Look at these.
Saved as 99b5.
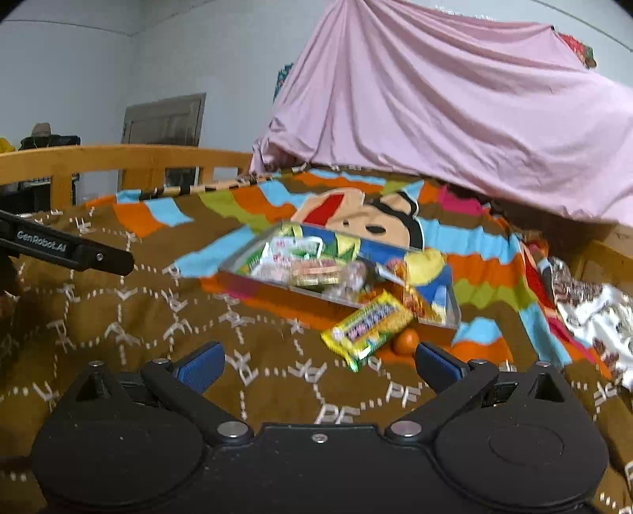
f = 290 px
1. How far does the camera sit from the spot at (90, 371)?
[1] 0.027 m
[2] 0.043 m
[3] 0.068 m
[3] 0.068 m
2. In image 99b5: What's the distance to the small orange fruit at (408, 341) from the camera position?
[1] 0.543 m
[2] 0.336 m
[2] 0.336 m
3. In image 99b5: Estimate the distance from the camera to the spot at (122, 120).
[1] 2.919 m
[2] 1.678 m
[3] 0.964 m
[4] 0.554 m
[2] 1.678 m
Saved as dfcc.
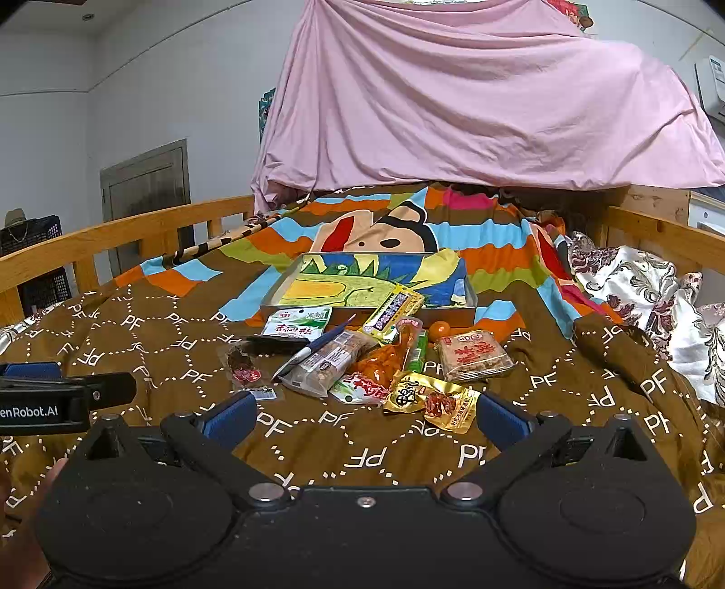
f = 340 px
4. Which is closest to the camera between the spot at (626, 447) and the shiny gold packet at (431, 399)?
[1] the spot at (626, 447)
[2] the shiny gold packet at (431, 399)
[1] the spot at (626, 447)
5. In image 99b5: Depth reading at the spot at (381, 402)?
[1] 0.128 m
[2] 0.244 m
[2] 0.244 m
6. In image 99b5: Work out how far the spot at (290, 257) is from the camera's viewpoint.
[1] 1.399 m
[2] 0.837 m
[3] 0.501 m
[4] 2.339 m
[3] 0.501 m
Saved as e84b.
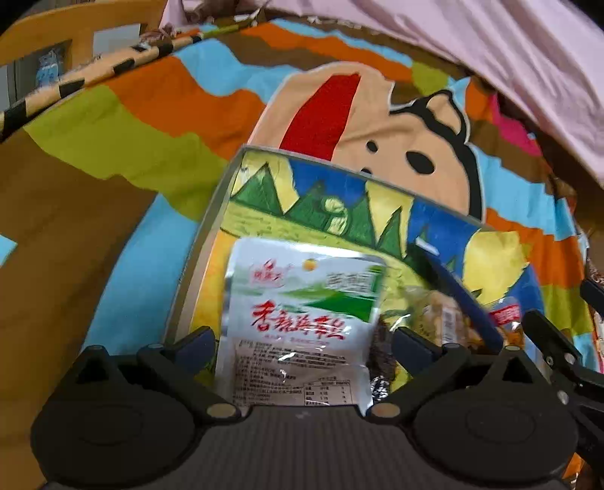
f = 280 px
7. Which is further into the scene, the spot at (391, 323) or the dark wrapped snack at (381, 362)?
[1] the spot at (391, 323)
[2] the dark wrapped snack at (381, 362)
[1] the spot at (391, 323)
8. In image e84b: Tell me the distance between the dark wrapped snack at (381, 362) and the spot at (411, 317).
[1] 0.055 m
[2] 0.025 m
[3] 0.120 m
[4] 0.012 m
[1] 0.055 m
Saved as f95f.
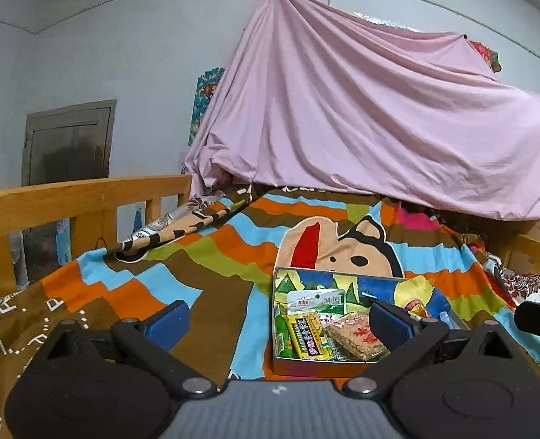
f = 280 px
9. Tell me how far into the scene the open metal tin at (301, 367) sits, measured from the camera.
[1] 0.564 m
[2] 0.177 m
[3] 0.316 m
[3] 0.316 m
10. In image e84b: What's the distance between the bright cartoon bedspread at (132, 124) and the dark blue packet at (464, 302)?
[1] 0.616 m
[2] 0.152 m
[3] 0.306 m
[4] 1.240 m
[3] 0.306 m
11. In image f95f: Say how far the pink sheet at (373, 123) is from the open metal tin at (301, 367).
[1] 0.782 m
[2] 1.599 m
[1] 0.782 m
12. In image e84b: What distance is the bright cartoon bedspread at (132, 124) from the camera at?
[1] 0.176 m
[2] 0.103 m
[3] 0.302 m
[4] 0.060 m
[1] 0.176 m
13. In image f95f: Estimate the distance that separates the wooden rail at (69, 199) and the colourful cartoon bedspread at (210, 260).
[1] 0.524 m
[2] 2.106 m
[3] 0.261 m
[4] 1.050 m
[3] 0.261 m
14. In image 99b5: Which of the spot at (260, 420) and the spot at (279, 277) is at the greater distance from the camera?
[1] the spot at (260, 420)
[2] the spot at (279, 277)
[2] the spot at (279, 277)
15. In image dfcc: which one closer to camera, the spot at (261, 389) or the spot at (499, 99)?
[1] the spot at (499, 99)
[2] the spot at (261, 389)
[2] the spot at (261, 389)
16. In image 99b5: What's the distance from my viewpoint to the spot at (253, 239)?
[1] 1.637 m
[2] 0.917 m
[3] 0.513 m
[3] 0.513 m
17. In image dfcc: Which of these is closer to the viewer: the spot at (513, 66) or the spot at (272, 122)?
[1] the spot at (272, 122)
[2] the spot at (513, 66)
[2] the spot at (513, 66)
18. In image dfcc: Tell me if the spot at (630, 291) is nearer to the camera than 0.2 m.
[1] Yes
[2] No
[2] No
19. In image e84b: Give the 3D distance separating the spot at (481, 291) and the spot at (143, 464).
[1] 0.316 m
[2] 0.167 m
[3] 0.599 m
[1] 0.316 m
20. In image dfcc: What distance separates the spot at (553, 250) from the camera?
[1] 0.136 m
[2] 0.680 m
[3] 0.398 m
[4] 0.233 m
[2] 0.680 m
